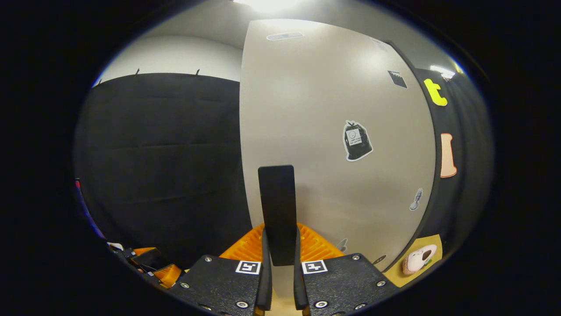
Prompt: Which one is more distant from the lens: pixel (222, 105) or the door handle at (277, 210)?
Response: pixel (222, 105)

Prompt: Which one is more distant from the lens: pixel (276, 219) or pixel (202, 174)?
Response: pixel (202, 174)

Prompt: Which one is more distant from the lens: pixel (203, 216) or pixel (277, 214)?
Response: pixel (203, 216)

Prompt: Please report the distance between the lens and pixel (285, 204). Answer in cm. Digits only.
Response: 12.1

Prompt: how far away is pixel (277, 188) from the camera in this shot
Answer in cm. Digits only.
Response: 12.0

